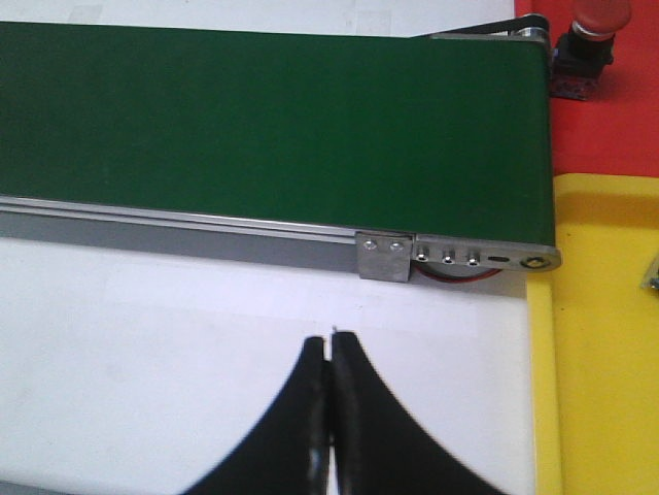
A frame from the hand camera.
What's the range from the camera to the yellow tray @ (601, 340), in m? 0.319 metres
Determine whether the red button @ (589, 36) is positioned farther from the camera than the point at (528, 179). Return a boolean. true
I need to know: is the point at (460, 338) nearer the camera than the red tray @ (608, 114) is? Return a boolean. true
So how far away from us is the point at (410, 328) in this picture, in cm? 33.6 centimetres
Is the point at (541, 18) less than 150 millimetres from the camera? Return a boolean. false
